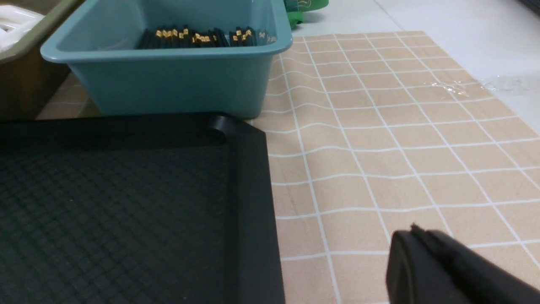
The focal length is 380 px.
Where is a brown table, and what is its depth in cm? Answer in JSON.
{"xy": [380, 147], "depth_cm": 37.8}
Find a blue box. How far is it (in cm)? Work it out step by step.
Position in the image: (168, 85)
Opposite edges: (44, 59), (272, 59)
Span in the image = 272 - 44 = 228 px
Actual span ~ 20.0 cm
Distance = focal length * actual span / span in the image = 380 * 20.0 / 228 = 33.3 cm
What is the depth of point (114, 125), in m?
0.39
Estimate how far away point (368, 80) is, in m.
0.49
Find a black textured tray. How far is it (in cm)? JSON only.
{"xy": [105, 203], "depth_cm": 31.5}
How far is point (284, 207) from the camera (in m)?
0.32
